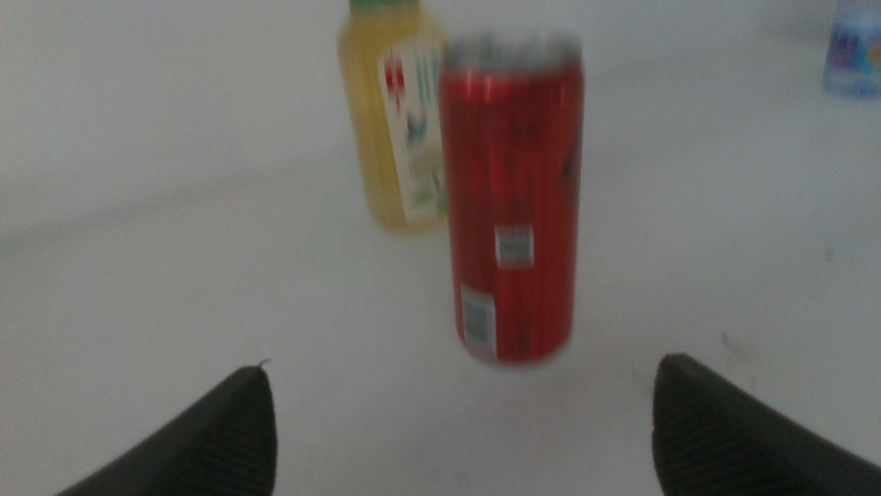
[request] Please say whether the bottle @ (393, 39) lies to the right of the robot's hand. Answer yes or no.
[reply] no
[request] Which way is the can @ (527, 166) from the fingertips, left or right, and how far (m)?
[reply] right: 0.027m
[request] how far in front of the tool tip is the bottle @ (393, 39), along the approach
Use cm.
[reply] about 27.1cm
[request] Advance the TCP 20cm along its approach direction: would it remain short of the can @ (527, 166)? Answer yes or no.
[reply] no
